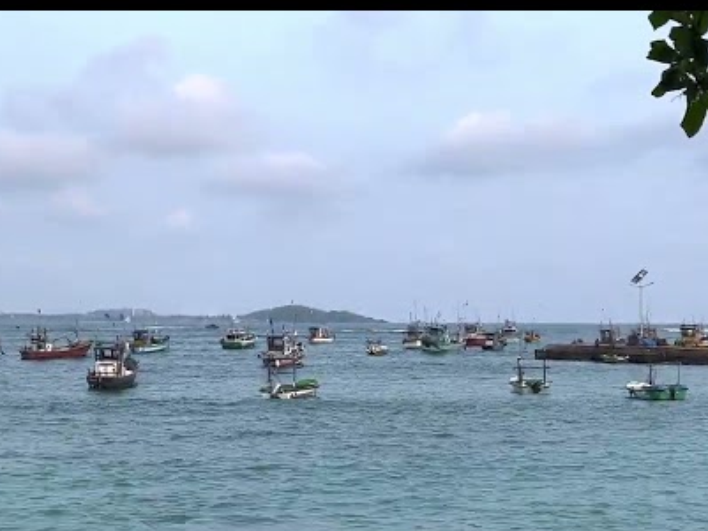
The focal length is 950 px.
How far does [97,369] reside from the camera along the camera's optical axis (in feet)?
208

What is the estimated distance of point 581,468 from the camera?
3263cm

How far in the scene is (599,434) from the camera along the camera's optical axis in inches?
1634

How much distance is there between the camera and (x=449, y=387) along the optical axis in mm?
68884

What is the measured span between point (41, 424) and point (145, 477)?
16.6 meters

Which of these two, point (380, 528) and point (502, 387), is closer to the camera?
point (380, 528)

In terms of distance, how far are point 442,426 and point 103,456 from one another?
16.5 m

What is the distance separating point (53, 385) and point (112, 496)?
140ft

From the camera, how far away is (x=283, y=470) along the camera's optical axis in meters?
32.5

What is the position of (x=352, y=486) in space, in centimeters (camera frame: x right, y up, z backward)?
(-6, -688, -2938)

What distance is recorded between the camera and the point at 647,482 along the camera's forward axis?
97.4 ft

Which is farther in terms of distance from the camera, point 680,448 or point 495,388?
point 495,388

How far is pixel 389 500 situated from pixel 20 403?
118 ft

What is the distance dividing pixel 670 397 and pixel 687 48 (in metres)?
57.0

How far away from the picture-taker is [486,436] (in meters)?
41.3

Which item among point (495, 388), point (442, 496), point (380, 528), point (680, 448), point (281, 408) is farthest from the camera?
point (495, 388)

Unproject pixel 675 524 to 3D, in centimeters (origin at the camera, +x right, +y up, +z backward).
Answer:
(805, -650, -2331)

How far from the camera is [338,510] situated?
25548mm

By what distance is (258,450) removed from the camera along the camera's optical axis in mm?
37326

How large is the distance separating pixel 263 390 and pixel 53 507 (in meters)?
33.3

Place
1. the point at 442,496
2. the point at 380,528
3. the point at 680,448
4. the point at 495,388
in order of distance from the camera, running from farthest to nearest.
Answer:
1. the point at 495,388
2. the point at 680,448
3. the point at 442,496
4. the point at 380,528

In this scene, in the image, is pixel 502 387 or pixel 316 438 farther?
pixel 502 387

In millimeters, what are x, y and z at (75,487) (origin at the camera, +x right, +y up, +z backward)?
(-8843, -7058, -30120)
